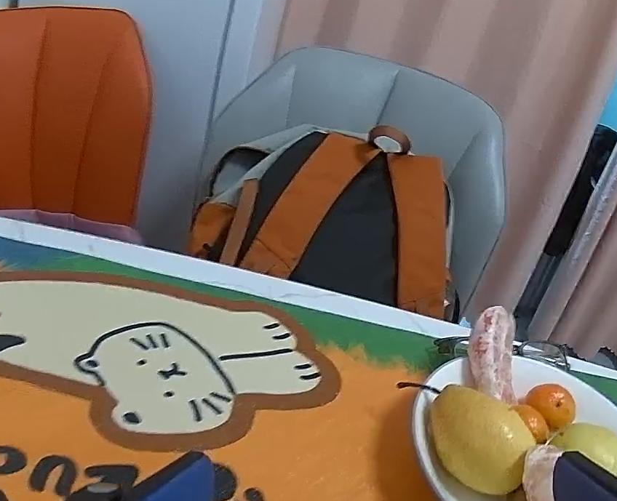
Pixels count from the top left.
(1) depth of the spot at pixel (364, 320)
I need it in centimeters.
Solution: 49 centimeters.
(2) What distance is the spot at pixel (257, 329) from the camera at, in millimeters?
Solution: Its depth is about 451 millimeters.
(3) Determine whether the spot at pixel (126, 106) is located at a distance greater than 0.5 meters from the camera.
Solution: Yes
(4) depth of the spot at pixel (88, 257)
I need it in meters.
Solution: About 0.49 meters from the camera.
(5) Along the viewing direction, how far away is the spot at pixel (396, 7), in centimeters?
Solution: Somewhere near 135 centimeters.
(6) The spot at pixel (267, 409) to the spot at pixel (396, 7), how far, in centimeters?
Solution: Around 127 centimeters, point to point.
